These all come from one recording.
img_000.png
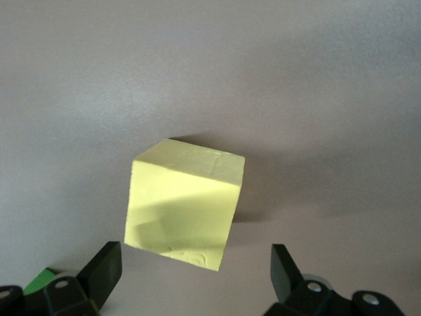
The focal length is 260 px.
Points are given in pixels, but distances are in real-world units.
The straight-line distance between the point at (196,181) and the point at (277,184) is eight centimetres.
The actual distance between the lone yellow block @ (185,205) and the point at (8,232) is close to twenty-two centimetres.
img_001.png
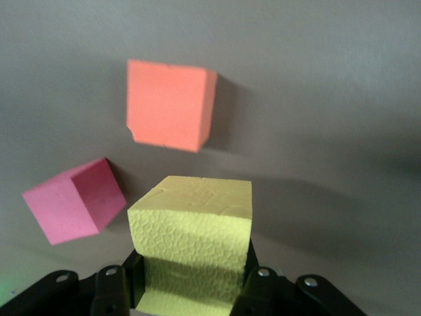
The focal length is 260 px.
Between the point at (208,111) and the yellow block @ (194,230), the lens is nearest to the yellow block @ (194,230).
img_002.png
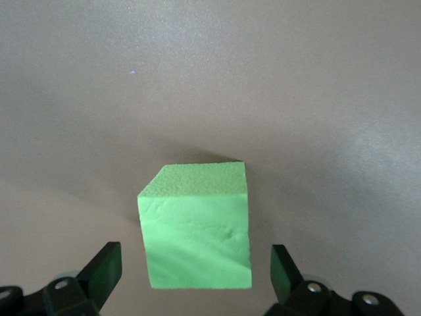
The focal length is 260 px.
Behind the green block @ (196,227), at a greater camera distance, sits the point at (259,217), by six centimetres.
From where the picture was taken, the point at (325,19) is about sixteen centimetres away.
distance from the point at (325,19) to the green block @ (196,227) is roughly fifteen centimetres
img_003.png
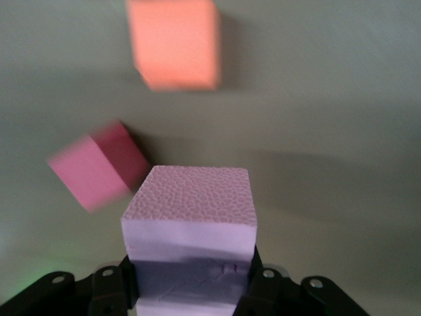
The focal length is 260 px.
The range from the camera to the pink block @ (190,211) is twelve centimetres.
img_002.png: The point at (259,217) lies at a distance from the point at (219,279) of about seven centimetres.
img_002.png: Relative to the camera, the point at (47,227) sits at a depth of twenty-two centimetres.
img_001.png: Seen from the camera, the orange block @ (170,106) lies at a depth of nineteen centimetres.
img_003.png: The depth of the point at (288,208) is thirty centimetres.
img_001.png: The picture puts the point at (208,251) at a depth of twelve centimetres.
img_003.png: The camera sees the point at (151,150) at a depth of twenty-nine centimetres.
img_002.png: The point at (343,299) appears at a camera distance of ten centimetres.
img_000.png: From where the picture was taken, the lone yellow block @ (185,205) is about fifteen centimetres away.
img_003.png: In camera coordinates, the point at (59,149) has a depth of thirty-one centimetres.
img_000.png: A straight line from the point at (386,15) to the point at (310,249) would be seventeen centimetres long.
